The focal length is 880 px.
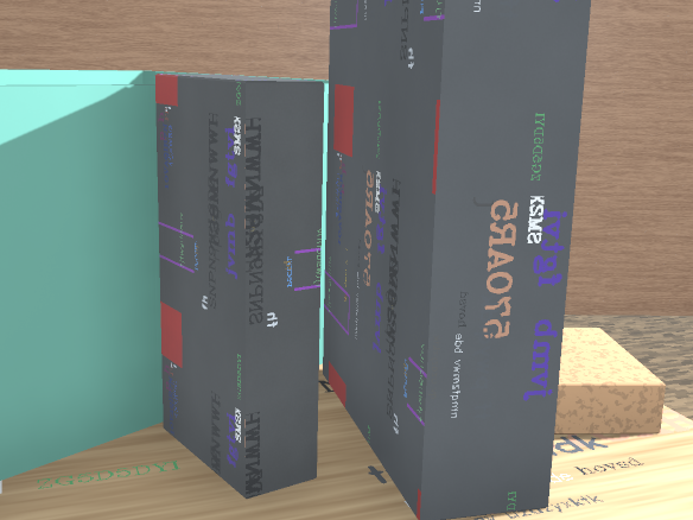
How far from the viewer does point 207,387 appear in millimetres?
395

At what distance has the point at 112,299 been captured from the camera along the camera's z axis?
416mm

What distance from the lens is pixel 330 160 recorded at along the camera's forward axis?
0.488 meters

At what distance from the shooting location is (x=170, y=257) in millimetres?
413

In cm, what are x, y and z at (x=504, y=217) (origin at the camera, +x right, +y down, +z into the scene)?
(6.1, -1.6, 33.8)

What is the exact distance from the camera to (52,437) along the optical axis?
40.4cm

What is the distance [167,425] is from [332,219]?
0.465ft

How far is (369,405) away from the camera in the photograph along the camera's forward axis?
42.7 cm

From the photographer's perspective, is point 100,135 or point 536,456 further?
point 100,135

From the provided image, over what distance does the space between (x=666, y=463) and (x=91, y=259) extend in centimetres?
28.8

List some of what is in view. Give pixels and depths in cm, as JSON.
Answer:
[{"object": "box", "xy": [241, 272], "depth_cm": 35.6}]

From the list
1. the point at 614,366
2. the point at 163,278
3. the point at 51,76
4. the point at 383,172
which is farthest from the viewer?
the point at 51,76

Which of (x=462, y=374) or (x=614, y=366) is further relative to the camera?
(x=614, y=366)

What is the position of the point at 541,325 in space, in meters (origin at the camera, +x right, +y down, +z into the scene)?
(0.079, 0.027, 0.353)

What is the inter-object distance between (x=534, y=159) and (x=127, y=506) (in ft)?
0.718

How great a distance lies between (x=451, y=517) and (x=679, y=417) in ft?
0.586

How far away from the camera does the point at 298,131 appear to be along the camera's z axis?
1.160ft

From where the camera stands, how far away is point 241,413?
0.369 meters
